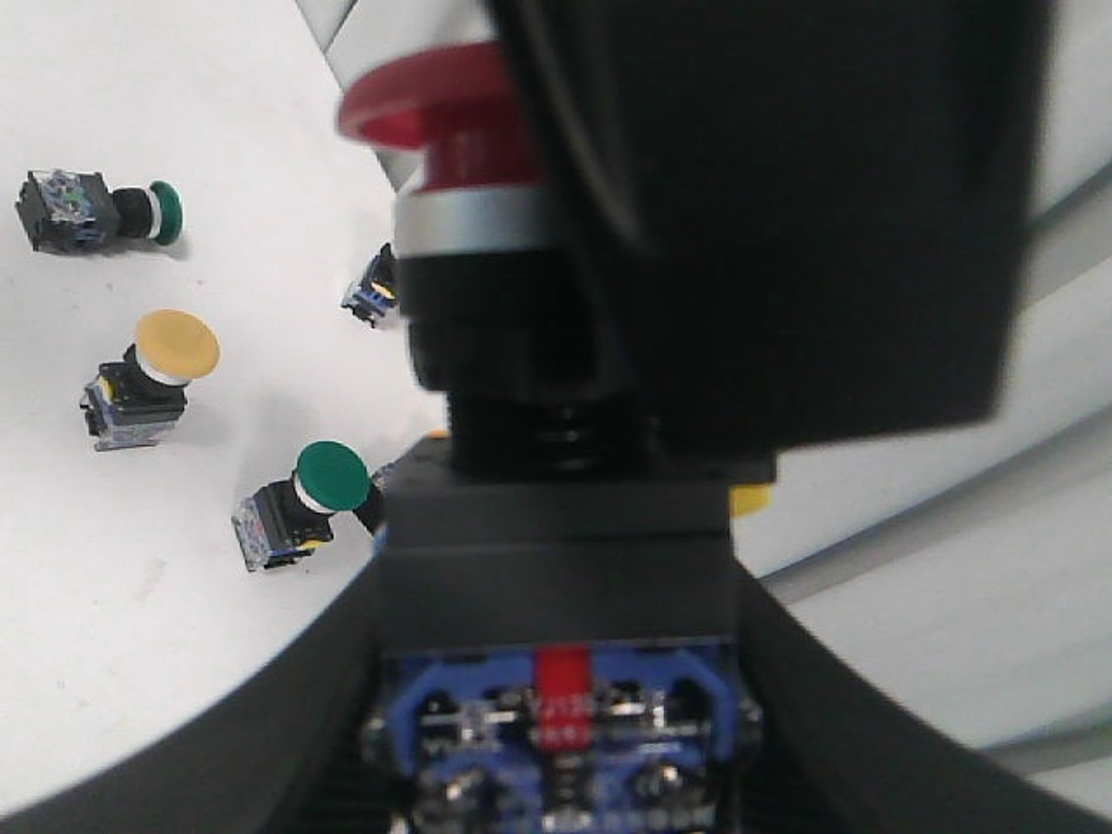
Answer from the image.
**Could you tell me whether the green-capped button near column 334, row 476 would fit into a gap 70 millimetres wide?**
Yep.

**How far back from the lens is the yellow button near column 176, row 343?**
The depth is 405 millimetres.

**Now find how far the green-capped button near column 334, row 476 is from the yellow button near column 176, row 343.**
Approximately 98 millimetres.

